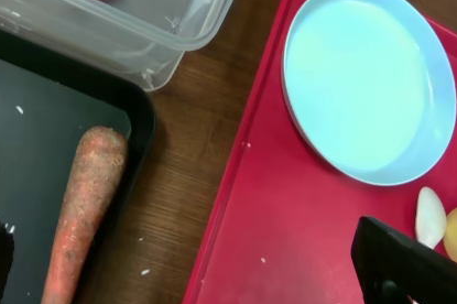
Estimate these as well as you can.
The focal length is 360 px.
If this image is rotated 90 degrees counterclockwise, would the orange carrot located at (83, 202) end up above or below the gripper? Format: JSON
Answer:
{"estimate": "below"}
Which side of the frame should the arm head for if it wants to touch the pale blue plate located at (370, 80): left or right? Format: JSON
Answer:
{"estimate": "right"}
